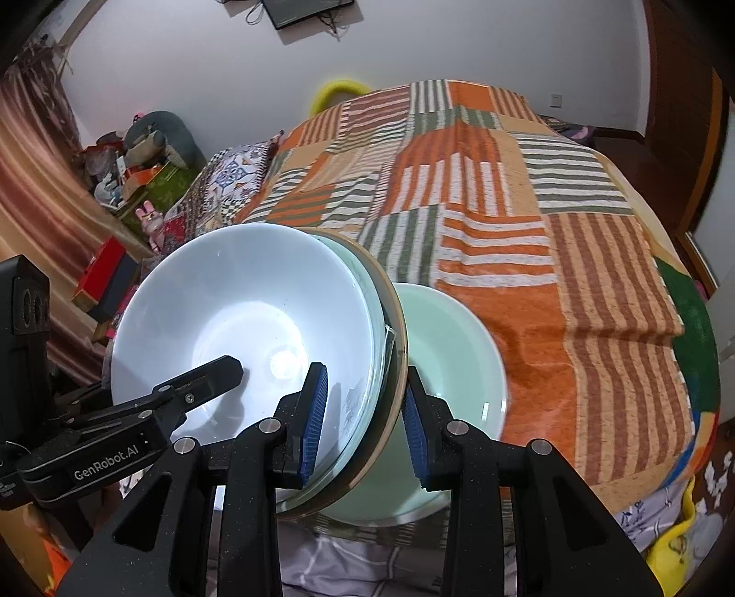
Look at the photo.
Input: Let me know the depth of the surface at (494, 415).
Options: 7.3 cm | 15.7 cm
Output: 15.7 cm
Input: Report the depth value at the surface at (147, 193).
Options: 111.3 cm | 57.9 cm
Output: 111.3 cm
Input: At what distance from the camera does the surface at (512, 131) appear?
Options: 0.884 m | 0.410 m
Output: 0.410 m
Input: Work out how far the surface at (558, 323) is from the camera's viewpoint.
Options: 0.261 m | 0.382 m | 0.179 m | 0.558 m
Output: 0.179 m
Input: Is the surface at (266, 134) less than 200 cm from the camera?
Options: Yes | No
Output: Yes
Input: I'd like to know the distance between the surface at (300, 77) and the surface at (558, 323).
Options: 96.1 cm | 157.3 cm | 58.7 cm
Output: 157.3 cm
